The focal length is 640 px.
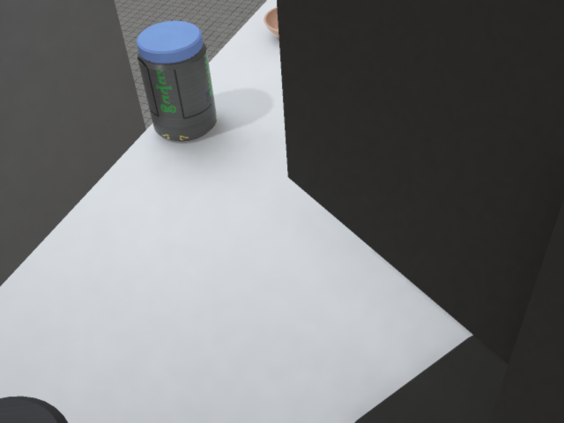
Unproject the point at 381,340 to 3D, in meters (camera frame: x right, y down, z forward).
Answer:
(0.083, 0.108, 0.541)

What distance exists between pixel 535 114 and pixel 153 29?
51.8 centimetres

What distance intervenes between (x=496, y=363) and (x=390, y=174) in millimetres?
204

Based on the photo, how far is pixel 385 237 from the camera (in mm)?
440

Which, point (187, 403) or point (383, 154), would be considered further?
point (187, 403)

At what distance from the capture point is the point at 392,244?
437mm

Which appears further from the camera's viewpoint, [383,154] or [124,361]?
[124,361]

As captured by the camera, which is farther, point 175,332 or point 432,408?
point 175,332

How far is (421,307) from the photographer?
56.3cm

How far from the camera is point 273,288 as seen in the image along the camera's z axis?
588mm

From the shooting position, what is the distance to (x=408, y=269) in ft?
1.424

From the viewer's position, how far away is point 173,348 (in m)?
0.546

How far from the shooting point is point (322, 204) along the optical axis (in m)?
0.496

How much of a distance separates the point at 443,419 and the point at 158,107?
449 millimetres

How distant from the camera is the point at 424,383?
1.634ft

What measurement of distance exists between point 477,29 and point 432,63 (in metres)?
0.037

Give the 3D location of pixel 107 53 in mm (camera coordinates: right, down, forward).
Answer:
(-327, -296, 1205)
